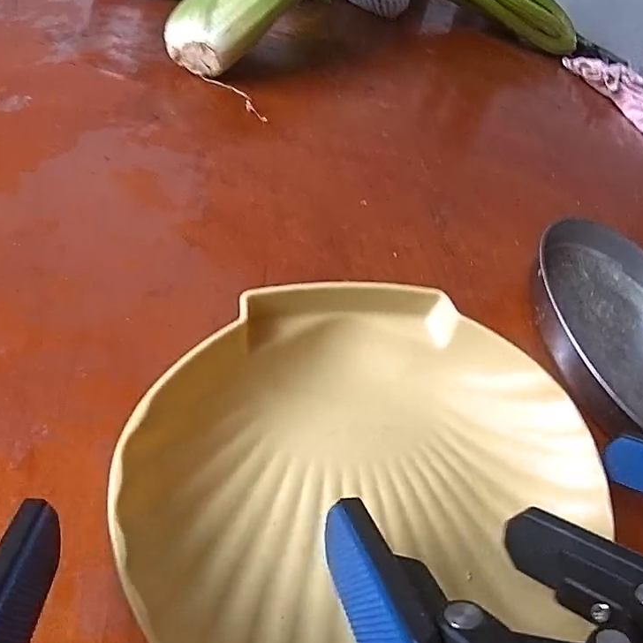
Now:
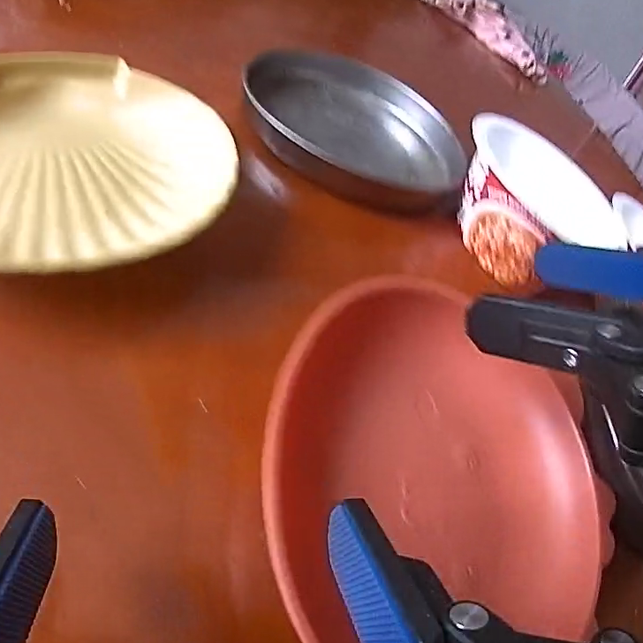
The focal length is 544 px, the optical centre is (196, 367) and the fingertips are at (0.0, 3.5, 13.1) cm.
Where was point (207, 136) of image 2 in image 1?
[564, 420]
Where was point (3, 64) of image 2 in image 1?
[274, 296]
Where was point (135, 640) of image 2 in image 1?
out of view
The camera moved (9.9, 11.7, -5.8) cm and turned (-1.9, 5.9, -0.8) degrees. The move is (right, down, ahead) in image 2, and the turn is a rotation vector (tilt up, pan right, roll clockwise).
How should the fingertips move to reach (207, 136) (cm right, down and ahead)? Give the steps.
Same point in image 1: (564, 420)
Lens distortion: too large to triangulate
Estimated depth ≈ 21.2 cm
Right of the camera ≈ 0.4 cm
Down from the camera ≈ -9.7 cm
From the fingertips = (right, down, depth) - fingertips = (0.4, -9.7, 21.2) - (0.0, 3.5, 13.1) = (0.4, -13.2, 8.1) cm
Would the fingertips close on that exact spot? no
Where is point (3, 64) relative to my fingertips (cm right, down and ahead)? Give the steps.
Same point in image 1: (274, 296)
Lens distortion: too large to triangulate
Estimated depth ≈ 21.7 cm
Right of the camera ≈ -9.1 cm
Down from the camera ≈ -14.4 cm
From the fingertips = (right, down, depth) - fingertips = (-9.1, -14.4, 21.7) - (0.0, 3.5, 13.1) = (-9.1, -17.9, 8.6) cm
Would the fingertips close on that exact spot? no
